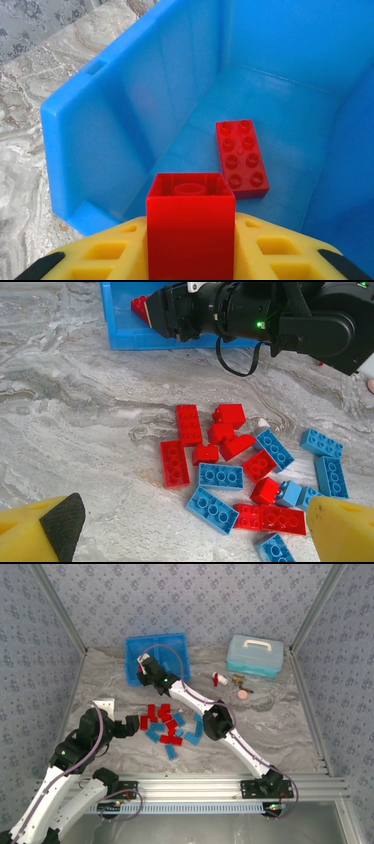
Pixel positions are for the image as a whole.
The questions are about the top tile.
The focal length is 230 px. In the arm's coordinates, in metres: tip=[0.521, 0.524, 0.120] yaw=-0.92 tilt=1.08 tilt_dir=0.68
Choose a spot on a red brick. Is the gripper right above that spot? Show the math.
Red brick: pixel (190, 224)
Where the gripper would land: (190, 226)
Error right in the image: about 0.002 m
Error up in the image: about -0.004 m
Image right, in the arm's axes = (cos(yaw), sin(yaw)) = (cos(-0.92), sin(-0.92)) = (0.606, -0.796)
Image up, in the arm's axes = (-sin(yaw), cos(yaw)) = (0.796, 0.606)
Move = error right * image right + error up * image up = 0.002 * (0.606, -0.796) + (-0.004) * (0.796, 0.606) = (-0.002, -0.004) m
New position = tip + move = (0.521, 0.524) + (-0.002, -0.004) = (0.519, 0.520) m
Length of the move = sqrt((-0.002)^2 + (-0.004)^2) = 0.004 m
Lined up (within 0.02 m)? 0.004 < 0.02, so yes
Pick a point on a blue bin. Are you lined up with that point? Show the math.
Blue bin: pixel (87, 134)
Where the gripper would land: (190, 226)
Error right in the image: about -0.048 m
Error up in the image: about 0.043 m
Image right, in the arm's axes = (cos(yaw), sin(yaw)) = (cos(-0.92), sin(-0.92)) = (0.606, -0.796)
Image up, in the arm's axes = (-sin(yaw), cos(yaw)) = (0.796, 0.606)
Move = error right * image right + error up * image up = -0.048 * (0.606, -0.796) + 0.043 * (0.796, 0.606) = (0.005, 0.064) m
New position = tip + move = (0.521, 0.524) + (0.005, 0.064) = (0.526, 0.588) m
Length of the move = sqrt(0.005^2 + 0.064^2) = 0.064 m
Lined up (within 0.02 m)? 0.064 >= 0.02, so no
